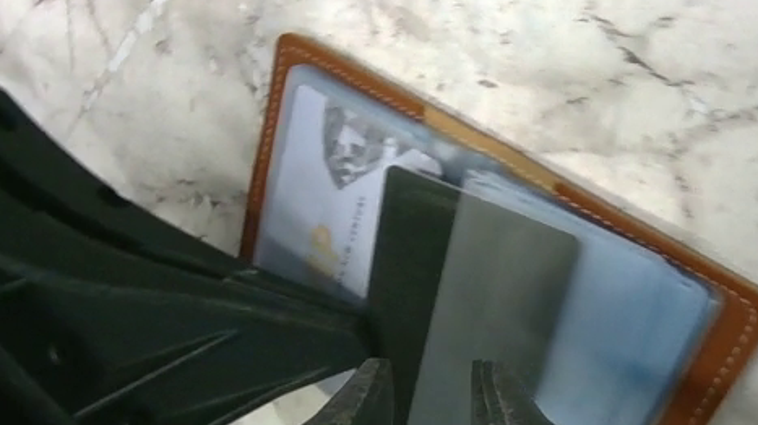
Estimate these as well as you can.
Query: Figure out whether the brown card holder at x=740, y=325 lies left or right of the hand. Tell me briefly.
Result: The brown card holder at x=740, y=325 is positioned to the gripper's right.
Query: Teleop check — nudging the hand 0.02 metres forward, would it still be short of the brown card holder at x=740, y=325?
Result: No.
